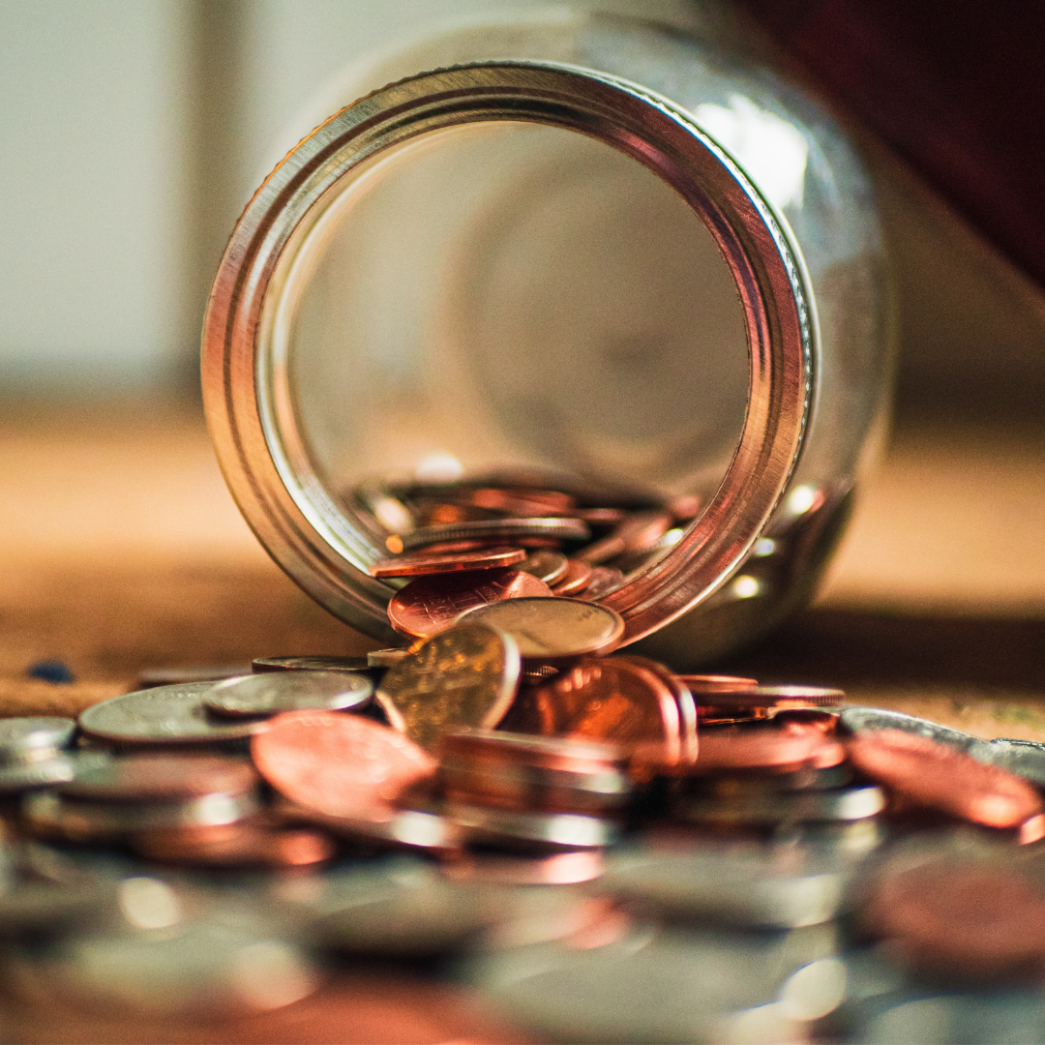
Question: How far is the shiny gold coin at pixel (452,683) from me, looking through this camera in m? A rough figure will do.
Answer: about 0.19 m

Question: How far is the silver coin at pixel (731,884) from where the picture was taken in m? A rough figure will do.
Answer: about 0.16 m

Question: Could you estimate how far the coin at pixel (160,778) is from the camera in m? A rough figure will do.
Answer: about 0.17 m

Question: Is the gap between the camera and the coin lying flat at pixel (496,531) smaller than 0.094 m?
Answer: no

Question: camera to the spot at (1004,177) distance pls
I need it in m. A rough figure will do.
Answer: about 0.25 m

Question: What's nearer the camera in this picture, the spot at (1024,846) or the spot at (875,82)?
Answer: the spot at (1024,846)

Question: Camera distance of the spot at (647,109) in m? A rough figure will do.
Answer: about 0.21 m

